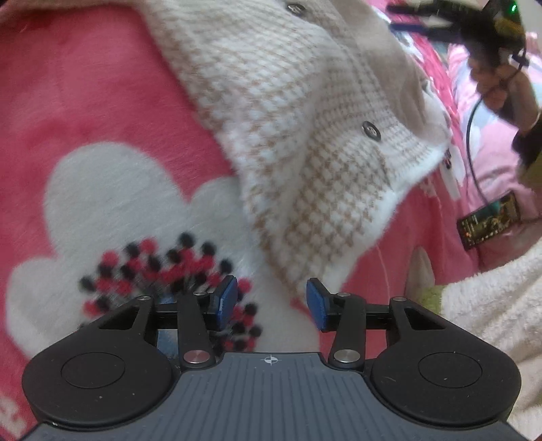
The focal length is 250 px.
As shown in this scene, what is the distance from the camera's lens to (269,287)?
16.7 centimetres

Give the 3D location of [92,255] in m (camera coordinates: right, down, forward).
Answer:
(-0.099, 0.017, 0.115)

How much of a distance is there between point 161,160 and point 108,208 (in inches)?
1.73

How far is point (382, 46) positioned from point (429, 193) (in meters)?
0.237

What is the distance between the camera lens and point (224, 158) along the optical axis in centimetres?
16.6

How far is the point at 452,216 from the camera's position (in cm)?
40.3

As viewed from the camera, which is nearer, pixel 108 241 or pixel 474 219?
pixel 108 241

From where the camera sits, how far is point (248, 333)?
0.499ft

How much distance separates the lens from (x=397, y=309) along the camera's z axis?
0.085 meters

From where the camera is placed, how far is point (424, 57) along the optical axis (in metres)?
0.602

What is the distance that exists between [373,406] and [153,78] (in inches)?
8.28

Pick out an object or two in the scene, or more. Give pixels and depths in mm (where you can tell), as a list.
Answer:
- cardigan (305, 135)
- lit phone (488, 218): 381 mm
- pink plush blanket (102, 102): 128 mm

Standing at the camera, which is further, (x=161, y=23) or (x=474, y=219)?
(x=474, y=219)

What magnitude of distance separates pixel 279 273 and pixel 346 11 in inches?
14.82

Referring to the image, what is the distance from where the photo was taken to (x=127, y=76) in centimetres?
13.8

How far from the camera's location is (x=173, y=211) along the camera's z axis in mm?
143

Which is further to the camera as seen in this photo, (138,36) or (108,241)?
(138,36)

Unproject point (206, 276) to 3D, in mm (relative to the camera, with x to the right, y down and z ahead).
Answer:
(-39, 30, 146)
